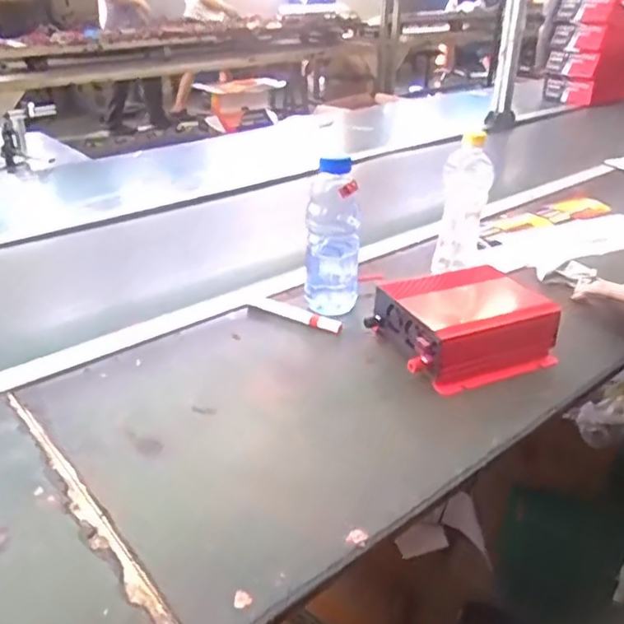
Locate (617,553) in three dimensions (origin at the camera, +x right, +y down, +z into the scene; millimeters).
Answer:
(706, 559, 1447)

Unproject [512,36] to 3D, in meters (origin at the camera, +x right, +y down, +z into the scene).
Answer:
(0.505, -0.694, 1.575)

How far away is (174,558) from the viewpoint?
0.493m

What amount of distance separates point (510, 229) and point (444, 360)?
49.5cm

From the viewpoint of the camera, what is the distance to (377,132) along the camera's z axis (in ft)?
7.158

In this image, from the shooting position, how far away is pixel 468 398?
0.681 metres

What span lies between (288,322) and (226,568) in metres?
0.372

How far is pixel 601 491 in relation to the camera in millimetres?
1439

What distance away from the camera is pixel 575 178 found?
4.425ft

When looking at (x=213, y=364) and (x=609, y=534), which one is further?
(x=609, y=534)

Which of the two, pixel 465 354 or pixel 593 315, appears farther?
pixel 593 315

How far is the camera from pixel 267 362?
72.5 cm

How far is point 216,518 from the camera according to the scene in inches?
20.81

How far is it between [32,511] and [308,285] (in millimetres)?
434

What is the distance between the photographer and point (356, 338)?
0.770 m

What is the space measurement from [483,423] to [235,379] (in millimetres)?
269

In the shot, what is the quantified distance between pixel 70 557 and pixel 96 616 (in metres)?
0.062

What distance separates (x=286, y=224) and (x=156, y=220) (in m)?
0.264

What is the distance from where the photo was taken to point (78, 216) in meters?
1.559

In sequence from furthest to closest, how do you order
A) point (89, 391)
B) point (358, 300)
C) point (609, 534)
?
1. point (609, 534)
2. point (358, 300)
3. point (89, 391)

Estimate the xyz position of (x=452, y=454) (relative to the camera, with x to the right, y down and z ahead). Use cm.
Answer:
(13.5, 13.7, 60.2)

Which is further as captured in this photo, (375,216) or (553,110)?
(553,110)

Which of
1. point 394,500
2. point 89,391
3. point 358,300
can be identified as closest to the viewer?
point 394,500
